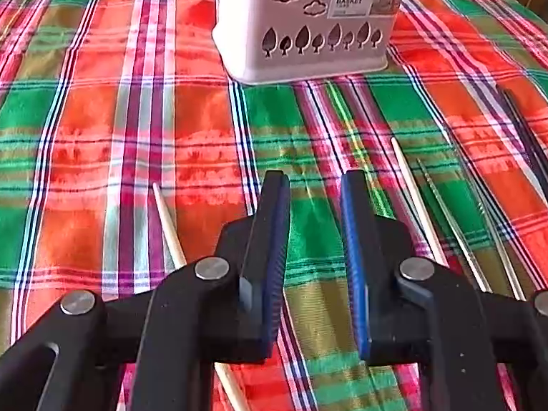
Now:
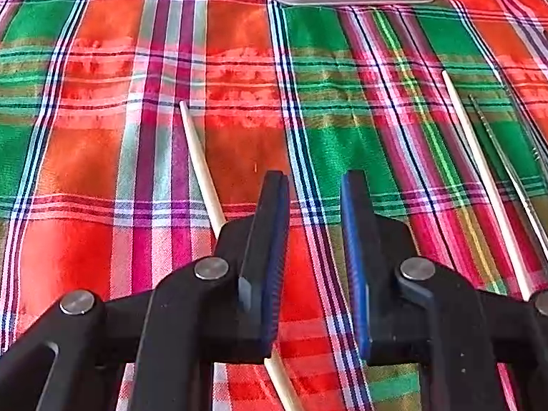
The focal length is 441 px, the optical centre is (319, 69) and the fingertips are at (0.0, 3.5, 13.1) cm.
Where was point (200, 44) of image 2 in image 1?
[169, 129]
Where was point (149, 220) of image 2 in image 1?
[131, 287]
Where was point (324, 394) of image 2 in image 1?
out of view
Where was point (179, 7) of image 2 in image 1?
[149, 94]
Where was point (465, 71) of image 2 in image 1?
[414, 135]
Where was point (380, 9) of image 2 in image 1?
[334, 82]
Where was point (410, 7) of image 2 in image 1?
[363, 77]
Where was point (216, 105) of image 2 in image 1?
[185, 185]
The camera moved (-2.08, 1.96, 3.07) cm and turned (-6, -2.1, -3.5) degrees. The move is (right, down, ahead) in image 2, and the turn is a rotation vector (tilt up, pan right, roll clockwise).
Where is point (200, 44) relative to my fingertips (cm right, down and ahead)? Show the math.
Same point in image 1: (169, 129)
Lens distortion: too large to triangulate
Estimated depth ~ 26.4 cm
Right of the camera ~ -7.3 cm
Down from the camera ~ -1.5 cm
From the fingertips = (right, down, depth) - fingertips = (-7.3, -1.5, 26.4) - (0.0, 3.5, 13.1) = (-7.3, -5.0, 13.3) cm
Would the fingertips close on that exact spot? no
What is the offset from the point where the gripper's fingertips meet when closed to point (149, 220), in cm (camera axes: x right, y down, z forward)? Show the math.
Same point in image 1: (131, 287)
Lens distortion: too large to triangulate
Estimated depth ~ 17.3 cm
Right of the camera ~ -7.4 cm
Down from the camera ~ 6.5 cm
From the fingertips = (right, down, depth) - fingertips = (-7.4, 6.5, 17.3) - (0.0, 3.5, 13.1) = (-7.4, 3.0, 4.2) cm
Would the fingertips close on that exact spot? no
